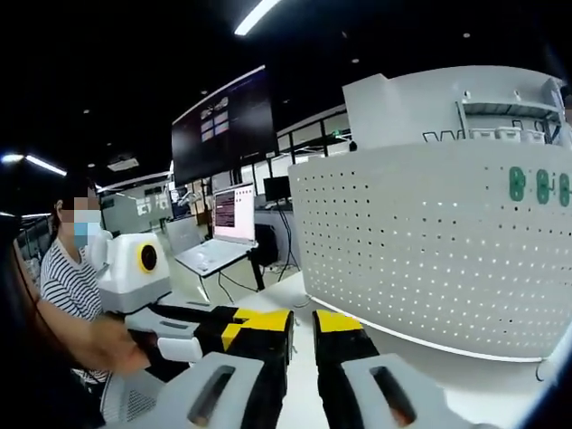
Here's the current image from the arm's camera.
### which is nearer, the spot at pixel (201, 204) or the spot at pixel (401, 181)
spot at pixel (401, 181)

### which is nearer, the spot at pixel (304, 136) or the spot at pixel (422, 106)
spot at pixel (422, 106)

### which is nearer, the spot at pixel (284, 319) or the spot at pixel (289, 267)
spot at pixel (284, 319)

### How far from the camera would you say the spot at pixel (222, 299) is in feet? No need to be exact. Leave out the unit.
6

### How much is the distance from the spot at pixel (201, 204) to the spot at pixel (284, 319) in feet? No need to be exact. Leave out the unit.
16

